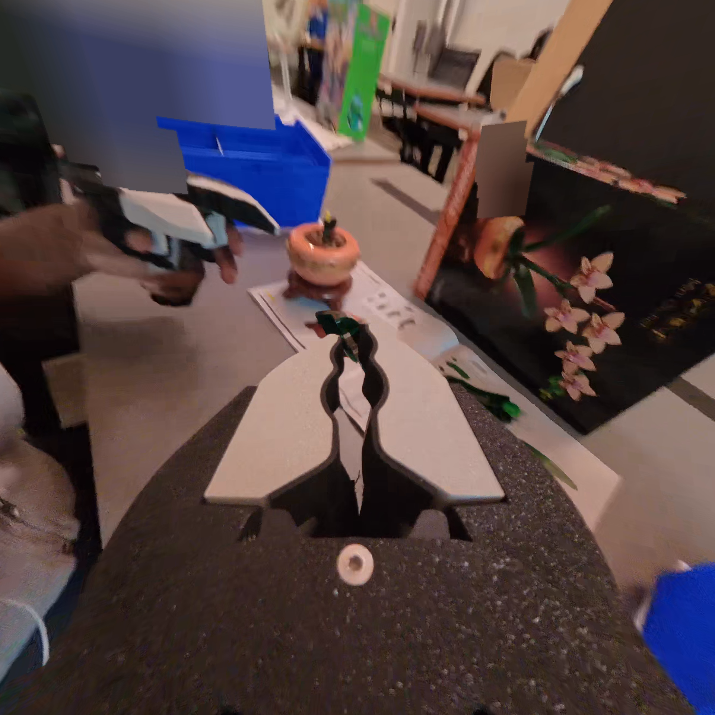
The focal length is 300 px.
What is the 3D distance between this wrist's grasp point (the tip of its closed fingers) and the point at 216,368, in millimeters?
188

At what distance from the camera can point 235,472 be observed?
0.068 m

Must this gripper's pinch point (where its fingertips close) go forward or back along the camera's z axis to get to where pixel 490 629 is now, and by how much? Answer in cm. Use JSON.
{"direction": "back", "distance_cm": 10.1}

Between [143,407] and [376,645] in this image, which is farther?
[143,407]

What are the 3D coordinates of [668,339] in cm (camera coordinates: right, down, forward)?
(23.0, -1.3, 22.1)

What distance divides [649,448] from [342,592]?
396 millimetres

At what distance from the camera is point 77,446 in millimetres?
320

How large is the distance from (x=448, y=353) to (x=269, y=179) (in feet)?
1.086

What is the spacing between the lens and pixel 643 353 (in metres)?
0.235

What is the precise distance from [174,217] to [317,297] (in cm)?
18.3

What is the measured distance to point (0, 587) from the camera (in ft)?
0.557

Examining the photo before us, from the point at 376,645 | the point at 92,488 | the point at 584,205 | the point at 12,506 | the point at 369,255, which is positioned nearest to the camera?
the point at 376,645

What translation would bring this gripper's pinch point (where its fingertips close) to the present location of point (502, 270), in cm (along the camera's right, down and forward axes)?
(15.0, -7.9, 16.3)

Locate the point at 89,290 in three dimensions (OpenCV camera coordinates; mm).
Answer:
(-283, -71, 317)

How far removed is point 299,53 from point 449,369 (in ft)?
15.192

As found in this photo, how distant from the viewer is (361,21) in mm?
705

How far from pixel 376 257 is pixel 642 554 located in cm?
43.1

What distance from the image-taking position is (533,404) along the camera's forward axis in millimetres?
316

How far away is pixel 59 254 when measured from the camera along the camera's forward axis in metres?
0.251

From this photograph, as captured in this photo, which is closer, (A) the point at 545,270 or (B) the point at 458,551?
(B) the point at 458,551

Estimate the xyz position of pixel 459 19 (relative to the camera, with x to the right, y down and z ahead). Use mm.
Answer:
(1431, -4749, 4215)

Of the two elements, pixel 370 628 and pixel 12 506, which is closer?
pixel 370 628

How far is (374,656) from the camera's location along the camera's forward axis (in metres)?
0.040

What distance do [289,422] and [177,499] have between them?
29 millimetres

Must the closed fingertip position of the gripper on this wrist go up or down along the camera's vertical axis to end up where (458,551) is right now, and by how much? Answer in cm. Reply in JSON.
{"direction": "down", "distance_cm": 4.3}

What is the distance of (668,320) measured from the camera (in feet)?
0.716

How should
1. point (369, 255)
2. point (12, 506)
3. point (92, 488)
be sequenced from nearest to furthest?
1. point (12, 506)
2. point (92, 488)
3. point (369, 255)
